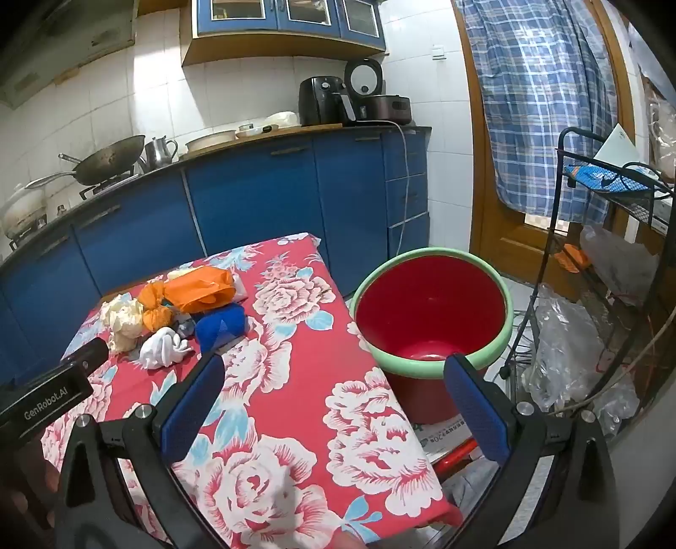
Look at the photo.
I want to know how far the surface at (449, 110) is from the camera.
107.0 centimetres or so.
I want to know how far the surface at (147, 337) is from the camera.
30.6 centimetres or so.
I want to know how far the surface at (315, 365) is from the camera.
25.1 centimetres or so.
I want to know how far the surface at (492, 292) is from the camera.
36.0 centimetres or so.
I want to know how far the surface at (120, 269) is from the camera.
57.0 centimetres or so.
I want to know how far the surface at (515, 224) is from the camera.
108.5 centimetres or so.
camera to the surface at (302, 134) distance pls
It's about 81.1 centimetres away.
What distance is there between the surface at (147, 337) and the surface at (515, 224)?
148.4 centimetres
